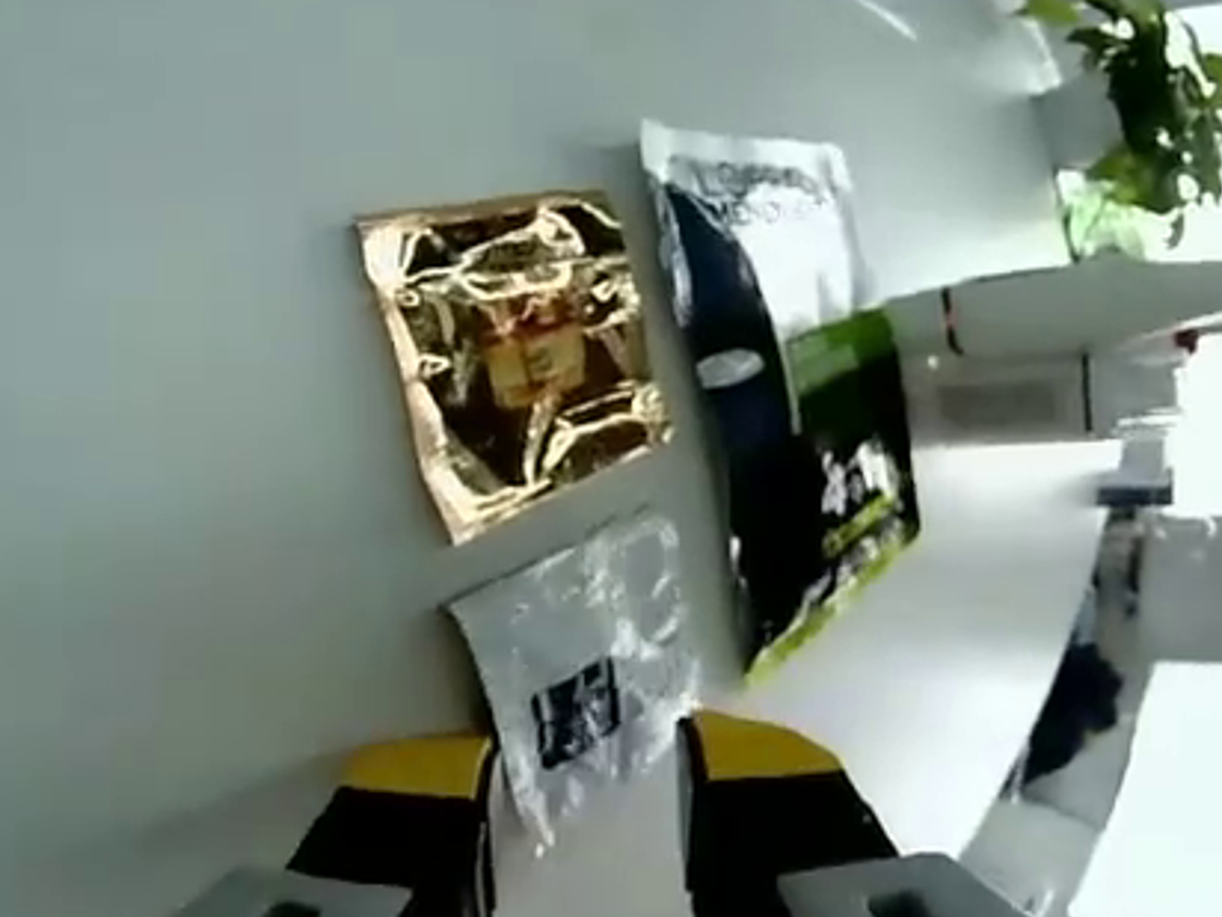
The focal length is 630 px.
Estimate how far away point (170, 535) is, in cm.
8.6
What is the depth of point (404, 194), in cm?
11.3
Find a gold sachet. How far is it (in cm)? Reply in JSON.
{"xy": [508, 295], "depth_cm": 12.1}
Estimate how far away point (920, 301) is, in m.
0.195
